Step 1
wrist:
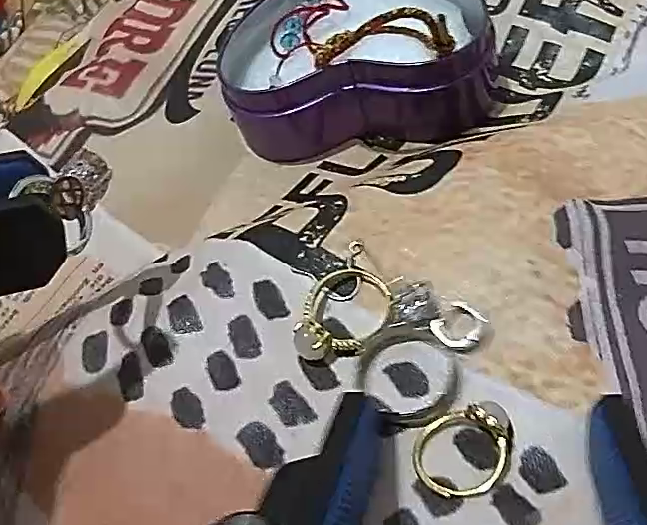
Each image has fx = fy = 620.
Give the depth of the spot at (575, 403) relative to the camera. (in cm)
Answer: 11.6 cm
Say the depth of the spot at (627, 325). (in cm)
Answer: 12.7 cm
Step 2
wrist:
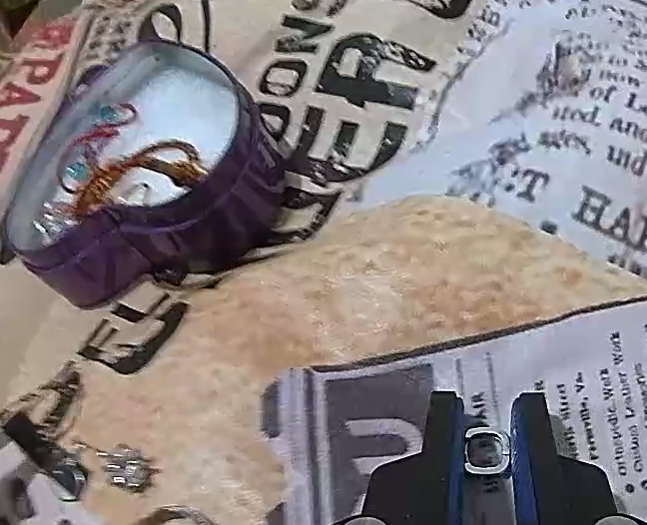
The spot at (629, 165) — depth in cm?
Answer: 14.0 cm
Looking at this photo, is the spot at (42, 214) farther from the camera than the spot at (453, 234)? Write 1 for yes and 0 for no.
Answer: 1
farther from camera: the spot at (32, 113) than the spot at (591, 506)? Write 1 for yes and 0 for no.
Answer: 1
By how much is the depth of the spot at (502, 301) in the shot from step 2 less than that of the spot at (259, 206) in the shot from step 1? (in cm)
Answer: 8.0 cm
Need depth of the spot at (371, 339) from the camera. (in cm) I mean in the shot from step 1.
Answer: 13.8 cm
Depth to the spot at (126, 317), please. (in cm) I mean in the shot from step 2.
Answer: 20.0 cm
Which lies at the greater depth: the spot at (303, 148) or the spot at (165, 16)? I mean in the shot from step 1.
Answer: The spot at (165, 16)
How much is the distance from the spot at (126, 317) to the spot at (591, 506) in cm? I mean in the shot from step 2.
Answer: 16.1 cm
